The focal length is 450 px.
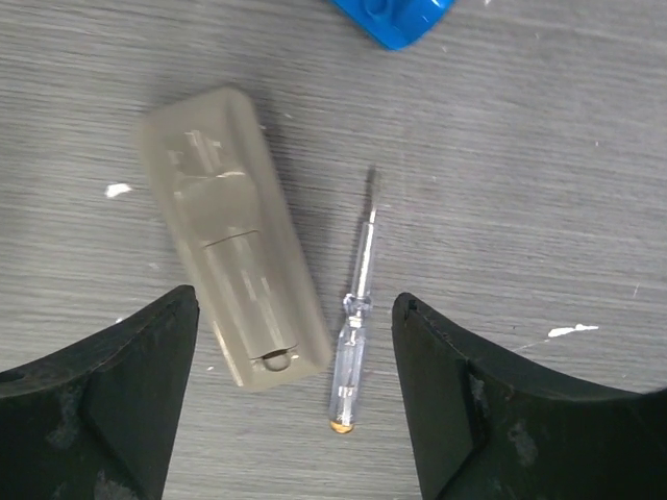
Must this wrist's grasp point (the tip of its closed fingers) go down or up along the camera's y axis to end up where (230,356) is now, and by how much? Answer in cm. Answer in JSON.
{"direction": "down", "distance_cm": 3.0}

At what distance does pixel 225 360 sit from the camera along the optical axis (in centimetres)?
22.1

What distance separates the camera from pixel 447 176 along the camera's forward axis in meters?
0.207

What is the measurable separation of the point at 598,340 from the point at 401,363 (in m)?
0.164

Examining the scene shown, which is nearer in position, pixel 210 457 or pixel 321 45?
pixel 321 45

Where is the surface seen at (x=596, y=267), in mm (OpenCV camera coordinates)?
(130, 9, 232)

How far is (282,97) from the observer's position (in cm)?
18.6

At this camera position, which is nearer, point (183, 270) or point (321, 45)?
point (321, 45)

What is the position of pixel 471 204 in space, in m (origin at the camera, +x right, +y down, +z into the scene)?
(0.063, -0.021, 0.213)

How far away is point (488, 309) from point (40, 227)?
0.215m

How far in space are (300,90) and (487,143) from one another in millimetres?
86

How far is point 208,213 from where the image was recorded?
0.177 m

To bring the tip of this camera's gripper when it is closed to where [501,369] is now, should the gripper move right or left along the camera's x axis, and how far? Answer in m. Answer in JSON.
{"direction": "right", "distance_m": 0.045}

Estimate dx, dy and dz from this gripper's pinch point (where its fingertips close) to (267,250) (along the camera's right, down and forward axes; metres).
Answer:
(-0.014, -0.017, 0.036)

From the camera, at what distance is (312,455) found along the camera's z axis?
0.811ft

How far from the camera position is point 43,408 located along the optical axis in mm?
59

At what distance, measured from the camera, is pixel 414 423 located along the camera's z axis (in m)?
0.121

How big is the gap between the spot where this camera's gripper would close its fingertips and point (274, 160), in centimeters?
7.3

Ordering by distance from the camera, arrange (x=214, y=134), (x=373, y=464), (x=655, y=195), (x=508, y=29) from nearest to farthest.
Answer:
1. (x=214, y=134)
2. (x=508, y=29)
3. (x=655, y=195)
4. (x=373, y=464)

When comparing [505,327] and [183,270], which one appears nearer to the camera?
[183,270]

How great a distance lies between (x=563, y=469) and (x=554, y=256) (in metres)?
0.187

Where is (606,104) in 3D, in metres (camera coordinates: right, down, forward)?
(0.120, -0.064, 0.206)

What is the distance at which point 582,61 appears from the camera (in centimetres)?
19.9

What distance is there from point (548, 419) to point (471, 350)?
0.125 feet

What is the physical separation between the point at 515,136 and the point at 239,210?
0.413 feet

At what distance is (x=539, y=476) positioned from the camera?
0.206ft

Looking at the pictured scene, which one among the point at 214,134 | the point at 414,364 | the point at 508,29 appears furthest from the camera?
the point at 508,29
